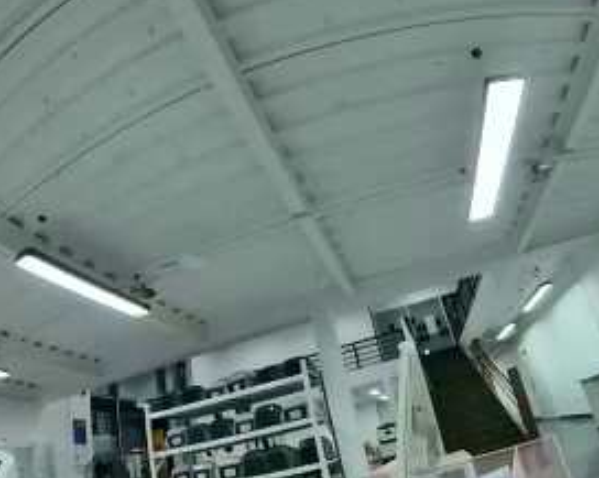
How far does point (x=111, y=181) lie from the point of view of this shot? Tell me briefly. The distance from the camera to point (x=111, y=181) is 224.1cm.
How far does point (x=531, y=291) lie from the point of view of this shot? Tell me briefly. The distance from the camera to point (x=531, y=291) is 417.6cm.
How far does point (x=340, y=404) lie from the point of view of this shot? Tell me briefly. The distance from the camera to point (x=340, y=404) is 311.9cm.
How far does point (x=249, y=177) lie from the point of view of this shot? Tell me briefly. The distance from the camera to point (x=249, y=177) is 238.8cm.
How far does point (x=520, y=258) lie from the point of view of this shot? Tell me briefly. The distance from the camera to point (x=520, y=258) is 319.8cm.
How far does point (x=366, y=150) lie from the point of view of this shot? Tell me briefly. The distance from the camera to point (x=366, y=150) is 226.5cm.
